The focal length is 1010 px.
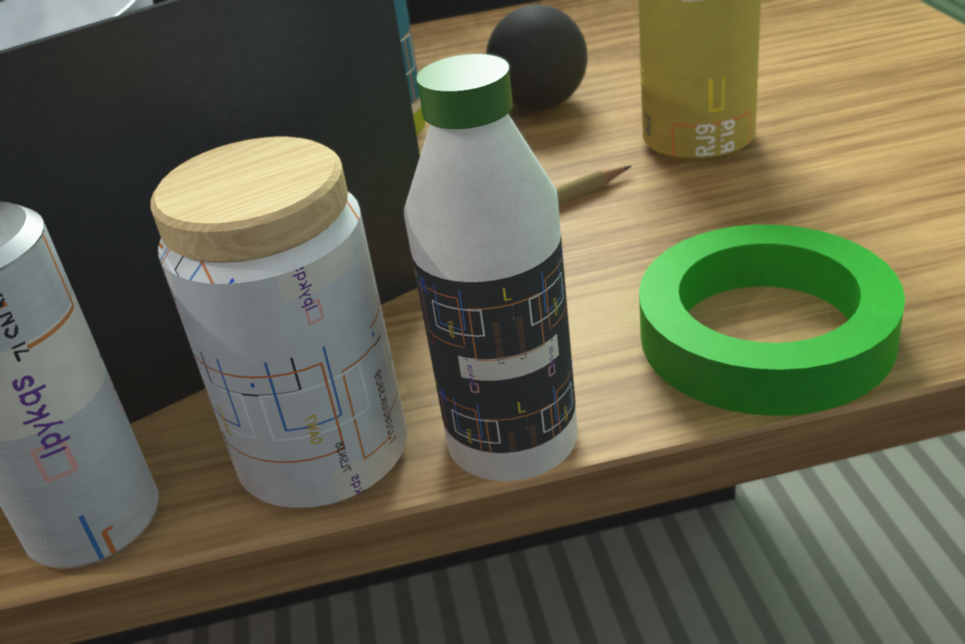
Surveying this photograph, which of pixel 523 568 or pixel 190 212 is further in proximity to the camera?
pixel 523 568

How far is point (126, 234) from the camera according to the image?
0.415 m

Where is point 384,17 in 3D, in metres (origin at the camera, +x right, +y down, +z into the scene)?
(-0.043, -0.133, 0.441)

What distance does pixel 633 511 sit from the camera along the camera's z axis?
1467mm

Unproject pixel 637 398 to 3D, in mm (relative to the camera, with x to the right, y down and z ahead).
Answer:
(65, 32, 427)

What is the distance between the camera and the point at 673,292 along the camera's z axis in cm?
44.5

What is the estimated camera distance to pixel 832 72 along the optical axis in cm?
67.0

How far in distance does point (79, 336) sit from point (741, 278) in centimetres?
29.4

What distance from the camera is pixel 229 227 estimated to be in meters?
0.321

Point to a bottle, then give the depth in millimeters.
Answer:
(490, 277), 341 millimeters

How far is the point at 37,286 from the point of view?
0.327 metres

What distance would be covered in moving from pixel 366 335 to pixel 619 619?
107.9cm

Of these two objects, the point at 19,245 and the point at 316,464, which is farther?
the point at 316,464

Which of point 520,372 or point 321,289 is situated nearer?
point 321,289

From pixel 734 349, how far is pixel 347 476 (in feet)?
0.530

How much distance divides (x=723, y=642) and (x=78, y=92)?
1142mm

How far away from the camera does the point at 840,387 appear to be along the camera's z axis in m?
0.402

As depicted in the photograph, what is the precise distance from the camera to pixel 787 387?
1.310ft
